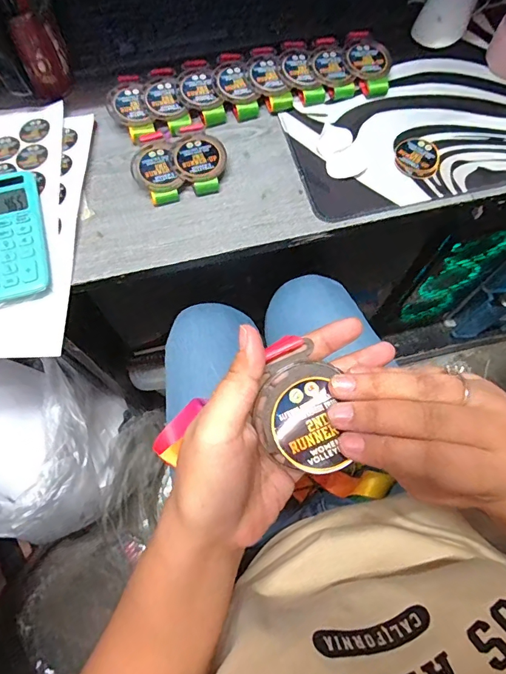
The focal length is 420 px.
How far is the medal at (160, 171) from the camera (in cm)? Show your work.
Edge pixels: (144, 146), (169, 204)
Real size ≈ 6.9 cm
Size in the image = √((169 - 144)² + (204 - 146)²) = 63 px
Distance from the camera = focal length × real size / size in the image = 420 × 6.9 / 63 = 46.0 cm
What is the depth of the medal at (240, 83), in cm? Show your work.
Edge pixels: (221, 54), (251, 119)
Real size ≈ 8.7 cm
Size in the image = √((251 - 221)² + (119 - 54)²) = 72 px
Distance from the camera = focal length × real size / size in the image = 420 × 8.7 / 72 = 50.7 cm
